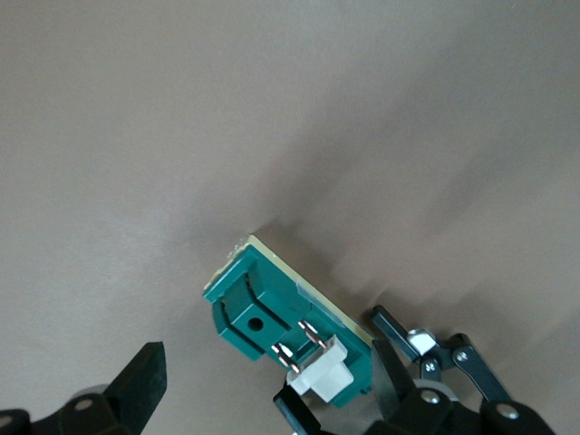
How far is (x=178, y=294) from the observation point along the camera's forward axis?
0.238 metres

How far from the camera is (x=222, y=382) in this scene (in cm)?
25.8

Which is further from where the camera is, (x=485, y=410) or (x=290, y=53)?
(x=290, y=53)

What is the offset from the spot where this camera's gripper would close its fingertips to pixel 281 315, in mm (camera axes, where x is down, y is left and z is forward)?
(-7, -5, 28)

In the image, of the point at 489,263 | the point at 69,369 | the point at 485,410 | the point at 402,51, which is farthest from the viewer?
the point at 69,369

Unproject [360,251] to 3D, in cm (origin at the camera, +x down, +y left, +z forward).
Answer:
(2.1, -4.4, 22.8)

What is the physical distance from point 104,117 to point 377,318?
0.208 meters

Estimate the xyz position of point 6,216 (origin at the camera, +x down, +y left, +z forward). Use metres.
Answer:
(-0.002, 0.184, 0.224)

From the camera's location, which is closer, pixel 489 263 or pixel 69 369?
pixel 489 263

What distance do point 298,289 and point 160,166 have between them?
11.3cm

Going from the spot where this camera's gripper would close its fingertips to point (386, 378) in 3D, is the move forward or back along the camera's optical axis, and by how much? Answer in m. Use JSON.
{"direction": "back", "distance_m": 0.040}

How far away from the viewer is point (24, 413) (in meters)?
0.099

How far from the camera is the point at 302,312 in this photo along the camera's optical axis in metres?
0.197

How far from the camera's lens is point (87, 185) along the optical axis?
0.218 m

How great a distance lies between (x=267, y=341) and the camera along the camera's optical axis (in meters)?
0.196

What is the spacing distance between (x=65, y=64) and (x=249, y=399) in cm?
25.2

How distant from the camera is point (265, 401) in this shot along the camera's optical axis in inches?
10.33

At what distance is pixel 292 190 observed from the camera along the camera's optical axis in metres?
0.217

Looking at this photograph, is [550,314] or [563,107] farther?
[550,314]

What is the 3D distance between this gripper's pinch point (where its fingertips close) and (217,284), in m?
0.062

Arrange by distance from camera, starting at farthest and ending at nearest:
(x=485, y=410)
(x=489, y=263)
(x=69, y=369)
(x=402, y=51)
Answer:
(x=69, y=369)
(x=489, y=263)
(x=402, y=51)
(x=485, y=410)

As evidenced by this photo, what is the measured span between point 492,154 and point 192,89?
0.182 m

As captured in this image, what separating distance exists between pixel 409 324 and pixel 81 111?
251 millimetres

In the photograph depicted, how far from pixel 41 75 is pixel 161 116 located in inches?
2.82

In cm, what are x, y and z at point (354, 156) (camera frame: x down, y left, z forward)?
(-3.8, -3.8, 21.1)

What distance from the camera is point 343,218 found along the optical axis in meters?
0.222

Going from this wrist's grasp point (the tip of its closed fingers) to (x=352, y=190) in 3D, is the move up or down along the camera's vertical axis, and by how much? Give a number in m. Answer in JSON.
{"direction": "up", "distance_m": 0.077}
